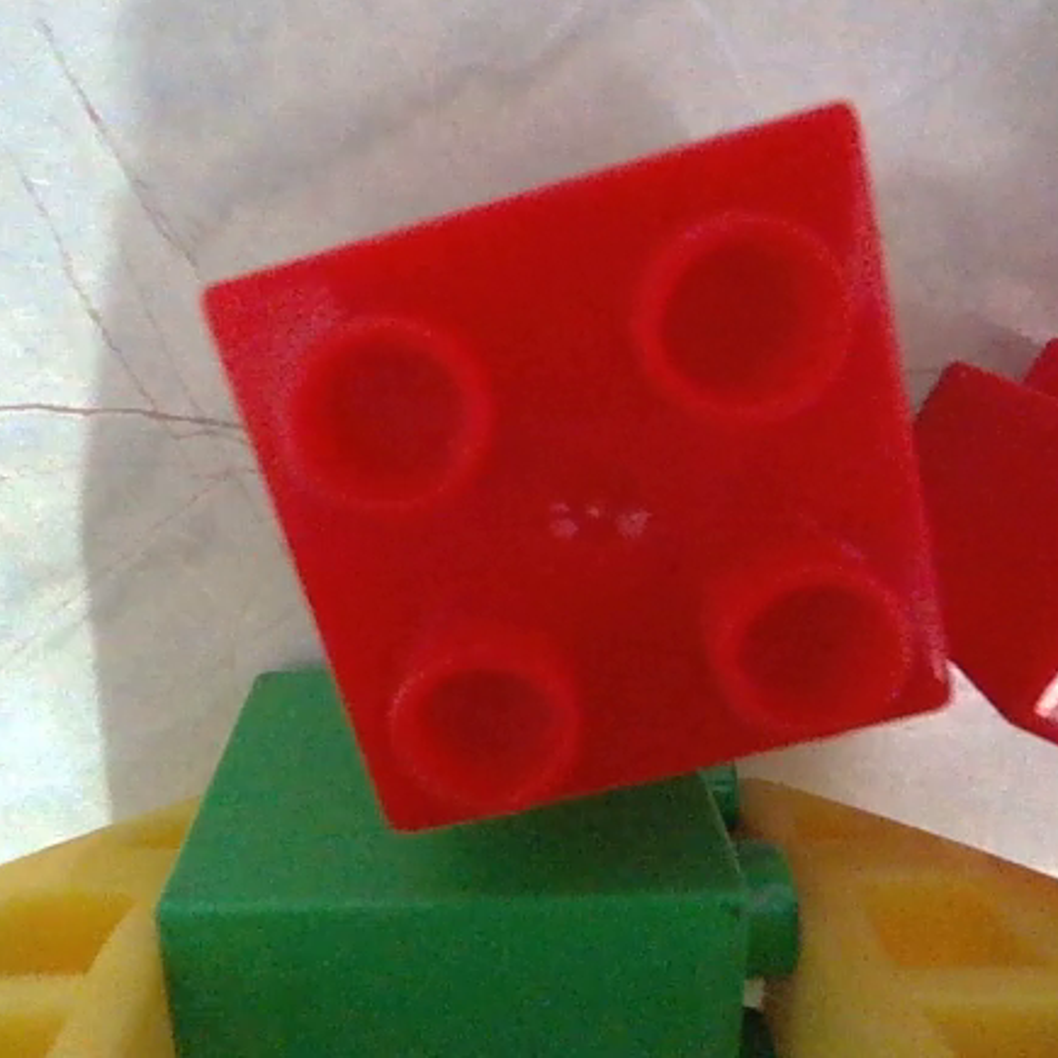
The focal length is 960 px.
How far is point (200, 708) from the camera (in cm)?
9.4
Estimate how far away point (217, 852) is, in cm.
6.8
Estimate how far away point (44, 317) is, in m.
0.084
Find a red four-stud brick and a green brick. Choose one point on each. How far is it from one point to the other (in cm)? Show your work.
Red four-stud brick: pixel (589, 460), depth ≈ 4.5 cm
Green brick: pixel (441, 913), depth ≈ 6.2 cm
Offset across the image ≈ 3.0 cm
Depth offset = 6.2 - 4.5 = 1.7 cm
Distance = √(offset across the image² + depth offset²) = √(3.0² + 1.7²) = 3.4 cm
